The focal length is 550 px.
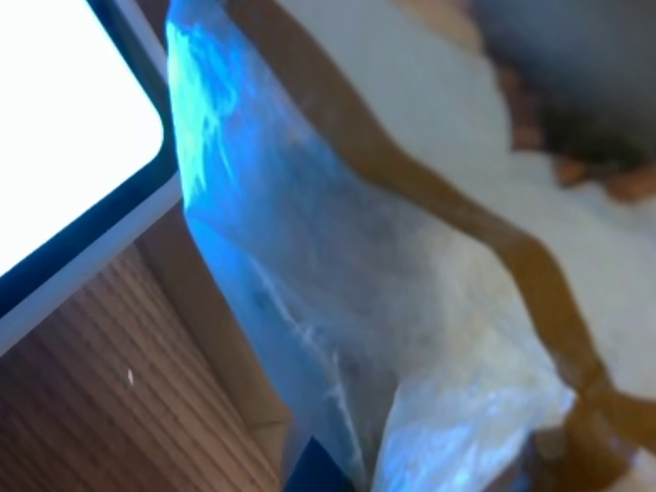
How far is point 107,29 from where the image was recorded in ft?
0.439

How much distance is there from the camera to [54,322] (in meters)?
0.209

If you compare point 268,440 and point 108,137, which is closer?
point 108,137

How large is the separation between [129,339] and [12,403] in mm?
51

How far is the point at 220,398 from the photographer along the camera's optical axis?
27.4cm

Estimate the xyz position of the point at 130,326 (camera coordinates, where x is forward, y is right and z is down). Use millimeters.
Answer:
(238, -80, 33)

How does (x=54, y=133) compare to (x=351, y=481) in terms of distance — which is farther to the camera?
(x=54, y=133)

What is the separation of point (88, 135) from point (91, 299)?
11.0cm

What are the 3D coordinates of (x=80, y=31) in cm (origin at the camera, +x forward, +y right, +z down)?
(13.0, -5.5, -4.8)

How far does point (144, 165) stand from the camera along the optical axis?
0.461 feet

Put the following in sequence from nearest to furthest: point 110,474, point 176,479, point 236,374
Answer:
point 110,474 → point 176,479 → point 236,374

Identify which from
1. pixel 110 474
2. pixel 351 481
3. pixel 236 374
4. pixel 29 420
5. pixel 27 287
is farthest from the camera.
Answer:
pixel 236 374

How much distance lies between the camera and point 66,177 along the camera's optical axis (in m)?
0.128

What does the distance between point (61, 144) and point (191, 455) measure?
16.8cm

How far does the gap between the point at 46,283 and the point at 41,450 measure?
0.322ft

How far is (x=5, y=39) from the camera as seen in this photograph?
0.119 metres

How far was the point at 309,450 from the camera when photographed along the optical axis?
0.250 feet

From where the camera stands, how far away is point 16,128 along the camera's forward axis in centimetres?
12.1

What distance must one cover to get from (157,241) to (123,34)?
0.419 ft

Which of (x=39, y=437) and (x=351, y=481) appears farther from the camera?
(x=39, y=437)

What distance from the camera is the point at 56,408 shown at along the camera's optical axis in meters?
0.202

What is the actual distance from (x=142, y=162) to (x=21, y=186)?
0.027m

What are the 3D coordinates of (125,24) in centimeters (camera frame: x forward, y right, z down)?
(13.7, -4.8, -5.3)
